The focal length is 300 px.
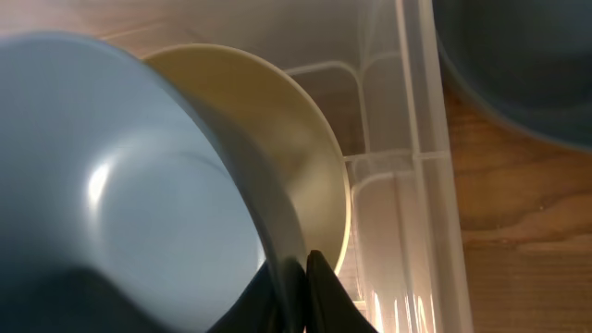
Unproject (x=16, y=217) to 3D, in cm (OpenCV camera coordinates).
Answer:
(-12.6, 2.4, 13.6)

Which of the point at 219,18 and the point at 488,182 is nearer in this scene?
the point at 488,182

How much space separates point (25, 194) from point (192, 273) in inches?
3.32

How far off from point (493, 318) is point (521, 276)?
0.033 metres

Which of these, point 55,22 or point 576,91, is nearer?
point 576,91

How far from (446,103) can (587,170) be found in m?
0.091

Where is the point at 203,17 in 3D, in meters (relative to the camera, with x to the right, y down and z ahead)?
(-0.072, -0.119, 0.239)

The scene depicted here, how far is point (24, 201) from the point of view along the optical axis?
13.7 cm

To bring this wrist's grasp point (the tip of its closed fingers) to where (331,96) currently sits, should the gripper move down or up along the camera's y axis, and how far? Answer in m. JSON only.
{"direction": "up", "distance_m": 0.084}

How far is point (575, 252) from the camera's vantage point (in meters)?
0.184

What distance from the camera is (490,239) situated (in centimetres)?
19.4

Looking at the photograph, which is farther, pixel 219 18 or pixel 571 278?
pixel 219 18

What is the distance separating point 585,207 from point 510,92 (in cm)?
8.3

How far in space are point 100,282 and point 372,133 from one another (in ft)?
0.602

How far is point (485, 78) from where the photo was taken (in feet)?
0.635

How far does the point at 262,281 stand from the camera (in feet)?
0.242

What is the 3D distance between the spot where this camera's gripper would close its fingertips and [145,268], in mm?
92

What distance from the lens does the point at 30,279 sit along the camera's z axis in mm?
137

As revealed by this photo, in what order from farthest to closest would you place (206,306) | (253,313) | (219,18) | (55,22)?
(55,22) → (219,18) → (206,306) → (253,313)

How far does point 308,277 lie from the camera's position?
80 mm

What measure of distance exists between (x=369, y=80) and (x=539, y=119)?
0.356 ft

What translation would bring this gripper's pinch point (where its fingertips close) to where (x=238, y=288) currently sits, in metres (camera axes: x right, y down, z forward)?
(-0.025, 0.022, 0.043)

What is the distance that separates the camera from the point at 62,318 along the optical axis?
0.137 meters

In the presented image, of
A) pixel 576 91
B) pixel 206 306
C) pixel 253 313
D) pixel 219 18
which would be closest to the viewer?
pixel 253 313

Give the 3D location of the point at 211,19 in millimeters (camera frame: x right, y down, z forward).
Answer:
(-65, -116, 237)

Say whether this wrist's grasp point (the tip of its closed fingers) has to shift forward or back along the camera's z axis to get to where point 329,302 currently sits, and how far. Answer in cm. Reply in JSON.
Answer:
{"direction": "back", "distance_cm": 3.0}

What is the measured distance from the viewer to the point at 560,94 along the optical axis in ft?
0.604
